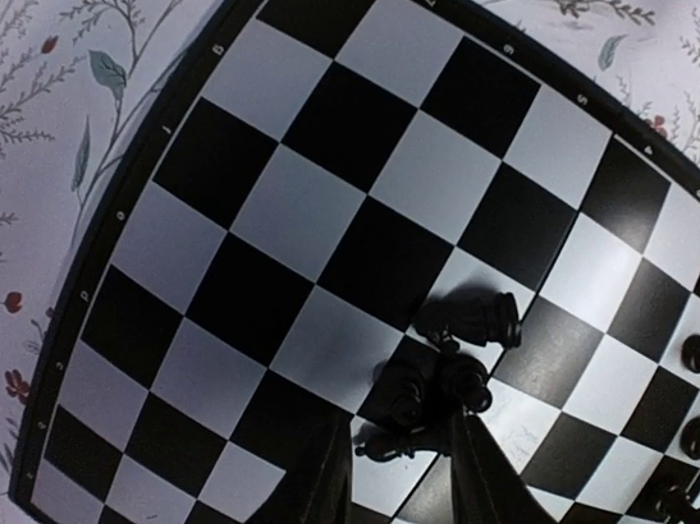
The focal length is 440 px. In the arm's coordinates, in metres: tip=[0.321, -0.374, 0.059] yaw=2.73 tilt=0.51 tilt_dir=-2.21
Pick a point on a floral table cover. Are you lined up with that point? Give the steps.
Floral table cover: pixel (681, 7)
Where the gripper would land: (388, 382)
Offset right in the image ≈ 0.146 m
Offset up in the image ≈ 0.155 m
Image right, in the arm's axes = (cos(yaw), sin(yaw)) = (cos(2.73), sin(2.73)) = (-0.916, 0.400)
Image up, in the arm's axes = (-sin(yaw), cos(yaw)) = (-0.400, -0.916)
Move = offset right × image right + offset up × image up = 0.146 × (-0.916, 0.400) + 0.155 × (-0.400, -0.916) = (-0.196, -0.084) m
Target = tip + move = (0.321, -0.374) + (-0.196, -0.084) = (0.125, -0.458) m
Distance to move = √((-0.196)² + (-0.084)²) = 0.213 m
Lined up (within 0.02 m)? 0.213 ≥ 0.02, so no
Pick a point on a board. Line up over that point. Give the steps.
Board: pixel (360, 150)
Where the gripper would land: (388, 382)
Offset right in the image ≈ -0.008 m
Offset up in the image ≈ 0.072 m
Image right, in the arm's axes = (cos(yaw), sin(yaw)) = (cos(2.73), sin(2.73)) = (-0.916, 0.400)
Image up, in the arm's axes = (-sin(yaw), cos(yaw)) = (-0.400, -0.916)
Move = offset right × image right + offset up × image up = -0.008 × (-0.916, 0.400) + 0.072 × (-0.400, -0.916) = (-0.021, -0.069) m
Target = tip + move = (0.321, -0.374) + (-0.021, -0.069) = (0.300, -0.443) m
Distance to move = √((-0.021)² + (-0.069)²) = 0.072 m
Lined up to begin with (within 0.02 m)? 0.072 ≥ 0.02, so no
